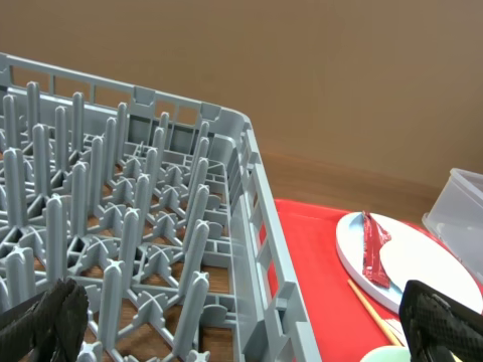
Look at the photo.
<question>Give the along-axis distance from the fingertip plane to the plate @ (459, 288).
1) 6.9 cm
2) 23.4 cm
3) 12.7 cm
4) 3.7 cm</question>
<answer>2)</answer>
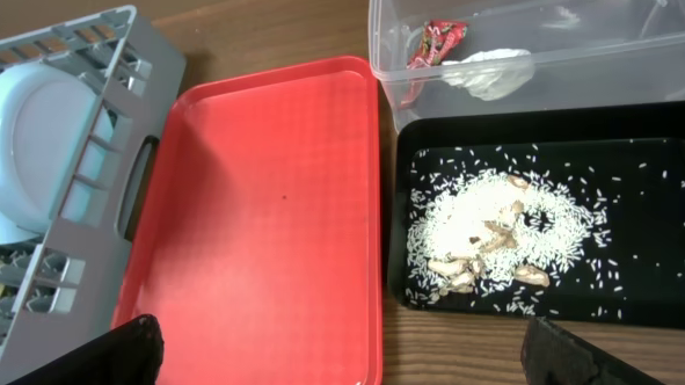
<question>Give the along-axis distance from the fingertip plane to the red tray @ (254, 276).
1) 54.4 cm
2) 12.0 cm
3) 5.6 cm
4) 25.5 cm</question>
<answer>4)</answer>
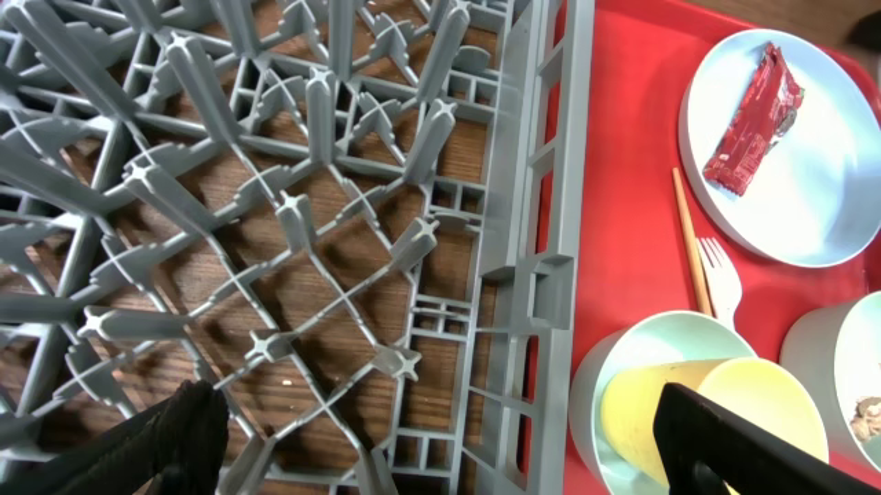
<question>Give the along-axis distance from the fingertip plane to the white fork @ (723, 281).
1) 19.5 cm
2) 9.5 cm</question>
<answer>1)</answer>
